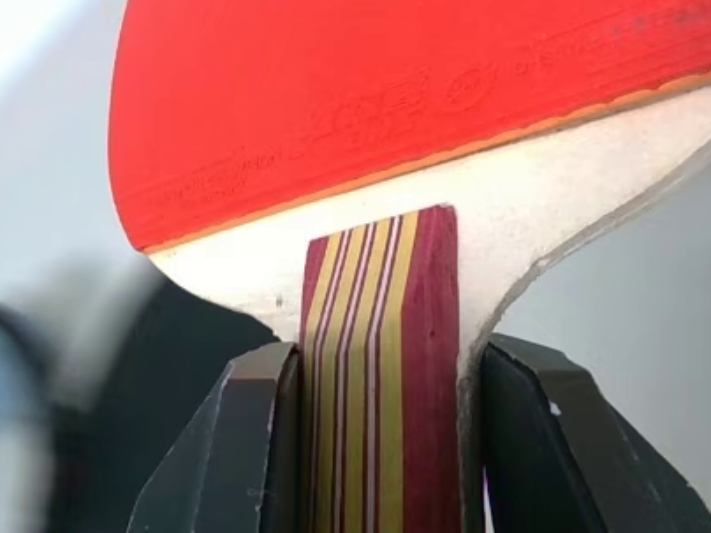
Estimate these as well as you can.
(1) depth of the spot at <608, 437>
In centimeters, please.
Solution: The spot at <608, 437> sits about 7.0 centimeters away.
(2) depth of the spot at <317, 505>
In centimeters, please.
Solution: The spot at <317, 505> sits about 8.1 centimeters away.
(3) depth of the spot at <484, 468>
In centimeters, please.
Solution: The spot at <484, 468> sits about 8.9 centimeters away.
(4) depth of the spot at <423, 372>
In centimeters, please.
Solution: The spot at <423, 372> sits about 8.5 centimeters away.
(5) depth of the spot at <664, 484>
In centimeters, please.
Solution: The spot at <664, 484> sits about 6.6 centimeters away.
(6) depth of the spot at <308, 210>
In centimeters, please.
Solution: The spot at <308, 210> sits about 11.3 centimeters away.
